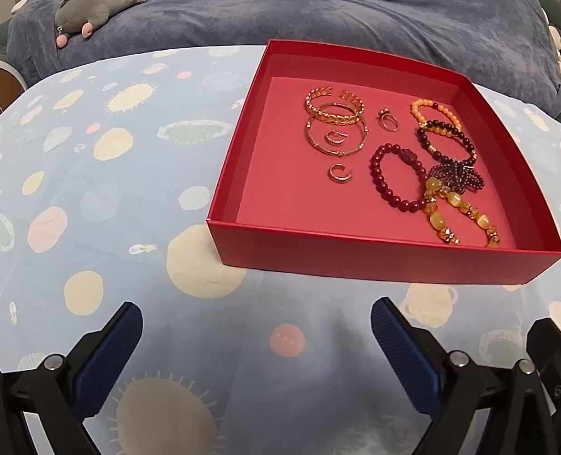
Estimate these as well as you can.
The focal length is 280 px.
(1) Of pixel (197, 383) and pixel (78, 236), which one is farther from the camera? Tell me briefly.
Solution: I think pixel (78, 236).
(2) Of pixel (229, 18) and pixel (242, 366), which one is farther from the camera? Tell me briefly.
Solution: I think pixel (229, 18).
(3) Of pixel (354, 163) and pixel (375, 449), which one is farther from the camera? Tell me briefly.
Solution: I think pixel (354, 163).
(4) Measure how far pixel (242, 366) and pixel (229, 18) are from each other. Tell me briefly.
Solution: About 33.9 inches, straight-line.
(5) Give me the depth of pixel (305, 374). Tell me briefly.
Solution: Pixel (305, 374) sits about 5.5 inches away.
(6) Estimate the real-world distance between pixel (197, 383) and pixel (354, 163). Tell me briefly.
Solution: It comes to 7.9 inches.
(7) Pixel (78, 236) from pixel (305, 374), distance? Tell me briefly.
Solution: I'd say 7.8 inches.
